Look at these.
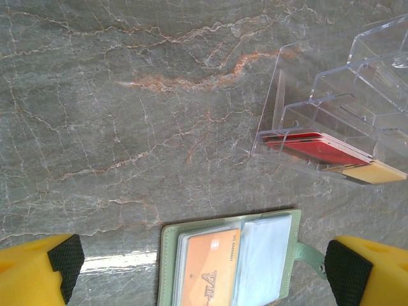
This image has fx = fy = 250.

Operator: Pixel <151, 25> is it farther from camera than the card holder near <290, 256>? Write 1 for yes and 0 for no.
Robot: 0
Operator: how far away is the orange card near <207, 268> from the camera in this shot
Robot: About 209 millimetres.
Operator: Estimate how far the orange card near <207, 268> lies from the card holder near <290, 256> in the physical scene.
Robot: About 114 millimetres.
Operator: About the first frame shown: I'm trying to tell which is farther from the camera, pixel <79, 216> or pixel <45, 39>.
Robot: Pixel <79, 216>.
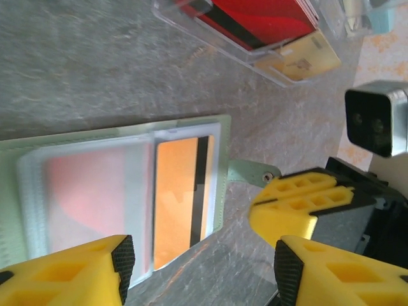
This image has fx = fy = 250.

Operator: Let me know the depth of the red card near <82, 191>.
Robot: About 123 millimetres.
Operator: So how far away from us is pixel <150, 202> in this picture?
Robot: About 157 millimetres.
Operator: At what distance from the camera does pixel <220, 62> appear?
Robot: About 187 millimetres.
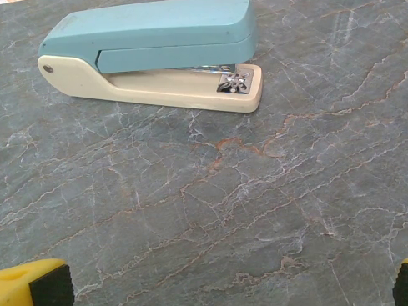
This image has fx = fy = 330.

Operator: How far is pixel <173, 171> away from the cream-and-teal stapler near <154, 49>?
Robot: About 75 millimetres.
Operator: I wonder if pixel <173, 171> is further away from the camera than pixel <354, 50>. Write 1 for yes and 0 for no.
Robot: 0
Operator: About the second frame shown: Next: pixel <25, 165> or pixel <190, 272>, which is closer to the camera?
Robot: Pixel <25, 165>.
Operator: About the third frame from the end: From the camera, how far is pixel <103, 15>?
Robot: About 149 millimetres.
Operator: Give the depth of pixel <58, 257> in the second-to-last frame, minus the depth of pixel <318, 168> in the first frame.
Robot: -212 millimetres.
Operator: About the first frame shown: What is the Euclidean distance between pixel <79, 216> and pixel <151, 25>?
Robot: About 134 millimetres.
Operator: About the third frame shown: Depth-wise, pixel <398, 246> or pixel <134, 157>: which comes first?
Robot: Pixel <398, 246>.
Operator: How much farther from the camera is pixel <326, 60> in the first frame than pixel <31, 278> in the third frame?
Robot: 180 millimetres.
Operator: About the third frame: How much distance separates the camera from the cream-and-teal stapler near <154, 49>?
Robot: About 201 millimetres.
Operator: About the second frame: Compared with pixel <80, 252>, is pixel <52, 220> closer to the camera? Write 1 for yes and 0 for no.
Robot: 0
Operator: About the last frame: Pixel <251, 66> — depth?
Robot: About 227 millimetres.
